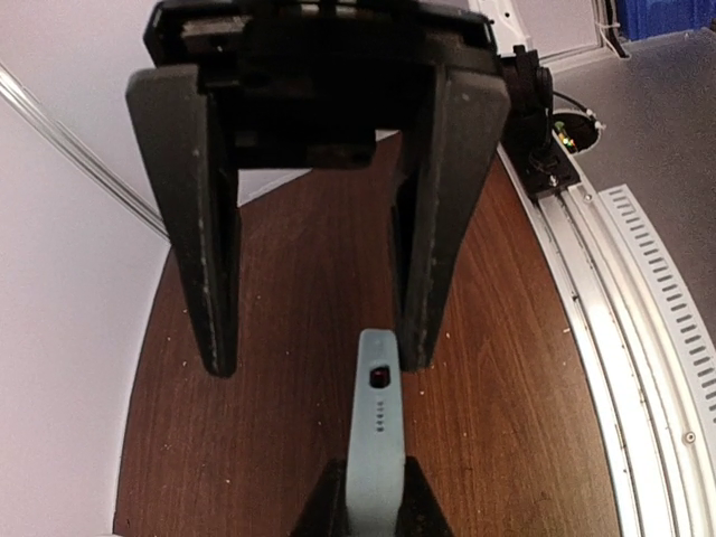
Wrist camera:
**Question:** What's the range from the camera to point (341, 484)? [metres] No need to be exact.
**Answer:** 0.08 metres

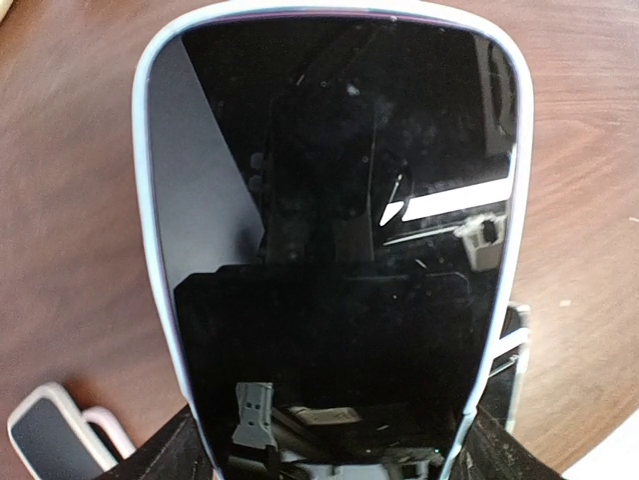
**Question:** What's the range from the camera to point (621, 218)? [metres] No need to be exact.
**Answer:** 0.21 metres

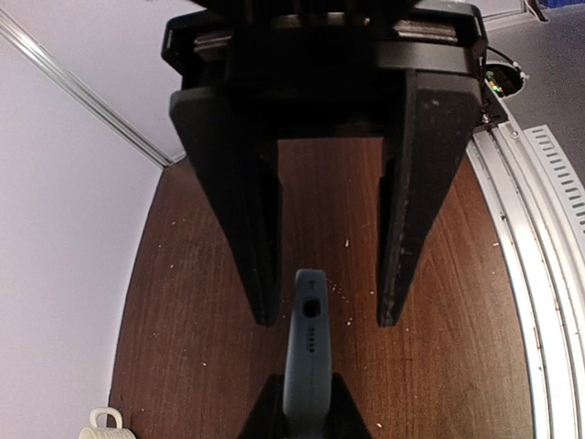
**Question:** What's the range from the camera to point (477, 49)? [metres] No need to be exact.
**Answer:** 0.07 metres

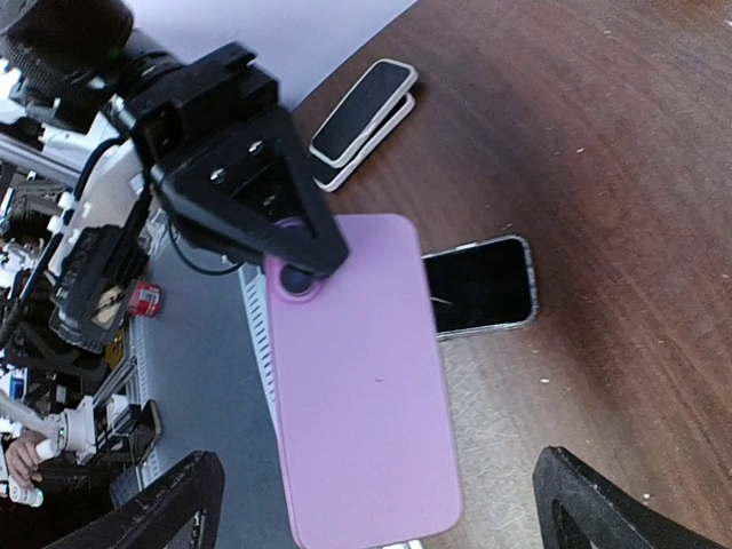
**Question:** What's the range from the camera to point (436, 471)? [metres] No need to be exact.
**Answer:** 0.14 metres

